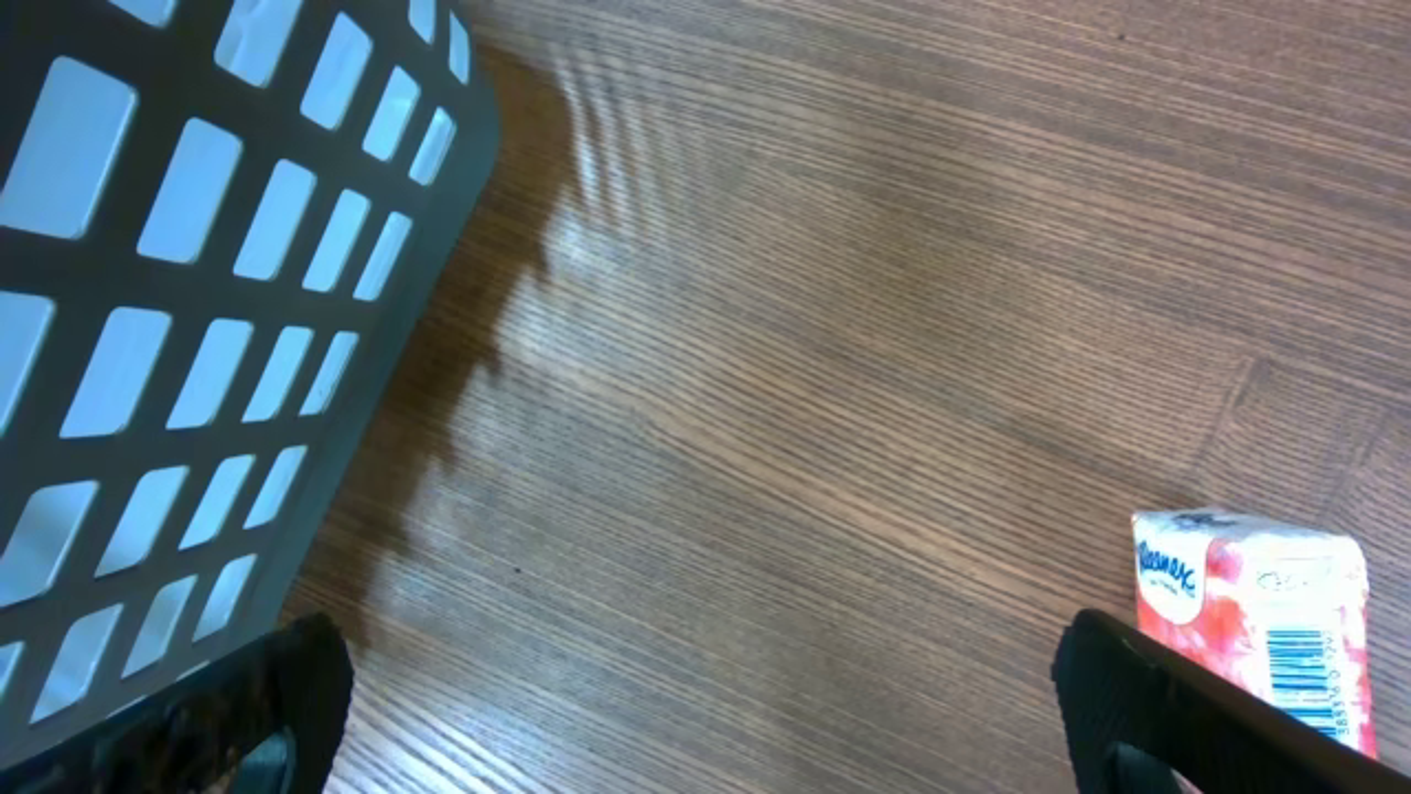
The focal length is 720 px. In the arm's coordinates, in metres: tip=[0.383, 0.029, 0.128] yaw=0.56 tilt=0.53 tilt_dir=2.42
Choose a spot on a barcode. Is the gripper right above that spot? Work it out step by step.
Barcode: pixel (1306, 680)
Where the gripper would land: (776, 525)
Error right in the image ≈ 0.123 m
Error up in the image ≈ -0.025 m
Image right, in the arm's axes = (cos(yaw), sin(yaw)) = (cos(0.56), sin(0.56)) = (0.847, 0.531)
Image up, in the arm's axes = (-sin(yaw), cos(yaw)) = (-0.531, 0.847)
Move = error right × image right + error up × image up = 0.123 × (0.847, 0.531) + (-0.025) × (-0.531, 0.847) = (0.117, 0.044) m
New position = tip + move = (0.383, 0.029) + (0.117, 0.044) = (0.500, 0.073) m
Length of the move = √(0.117² + 0.044²) = 0.125 m
Lined up (within 0.02 m)? 0.125 ≥ 0.02, so no
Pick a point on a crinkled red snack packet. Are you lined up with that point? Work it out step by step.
Crinkled red snack packet: pixel (1251, 583)
Where the gripper would land: (776, 525)
Error right in the image ≈ 0.113 m
Error up in the image ≈ -0.005 m
Image right, in the arm's axes = (cos(yaw), sin(yaw)) = (cos(0.56), sin(0.56)) = (0.847, 0.531)
Image up, in the arm's axes = (-sin(yaw), cos(yaw)) = (-0.531, 0.847)
Move = error right × image right + error up × image up = 0.113 × (0.847, 0.531) + (-0.005) × (-0.531, 0.847) = (0.098, 0.056) m
New position = tip + move = (0.383, 0.029) + (0.098, 0.056) = (0.481, 0.085) m
Length of the move = √(0.098² + 0.056²) = 0.113 m
Lined up (within 0.02 m)? 0.113 ≥ 0.02, so no
